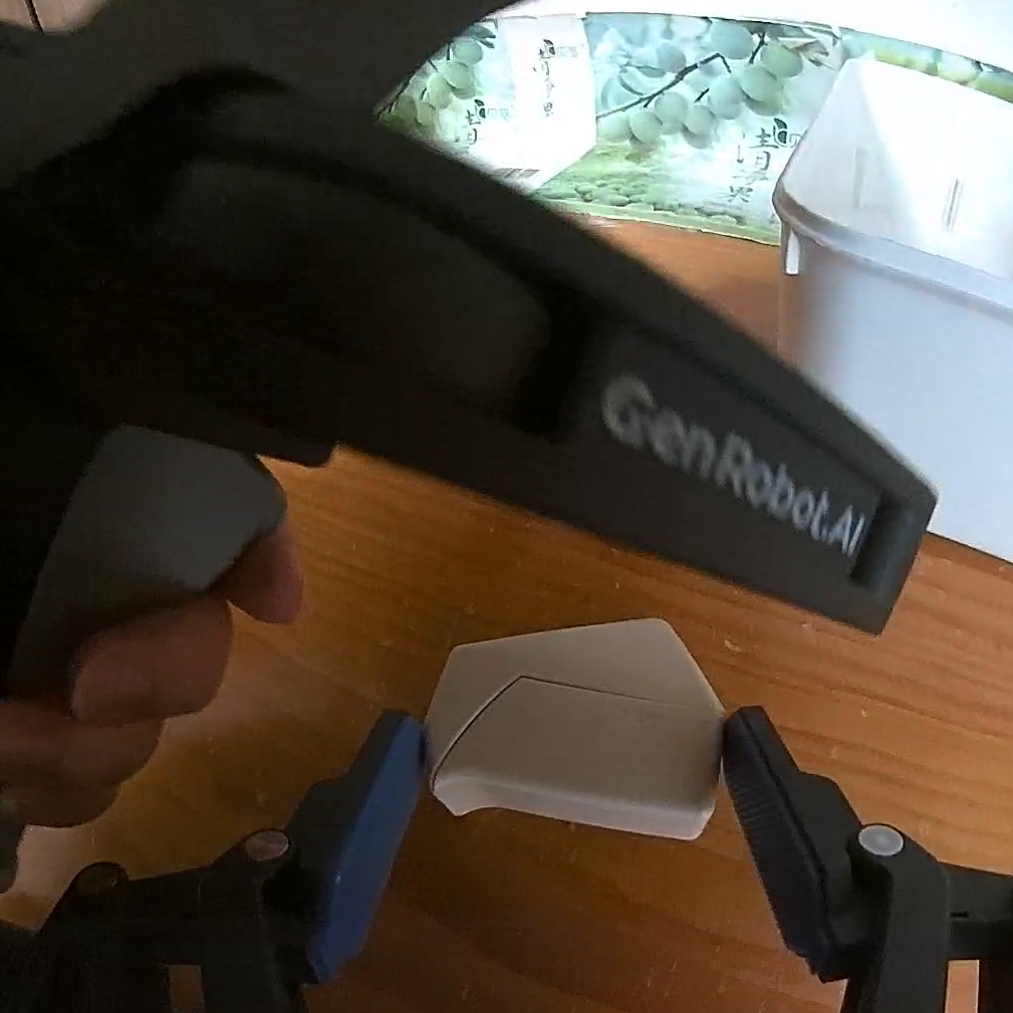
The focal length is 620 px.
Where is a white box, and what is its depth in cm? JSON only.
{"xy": [577, 735], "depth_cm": 11.2}
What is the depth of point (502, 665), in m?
0.119
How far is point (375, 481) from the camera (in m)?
0.195
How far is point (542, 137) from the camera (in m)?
0.359
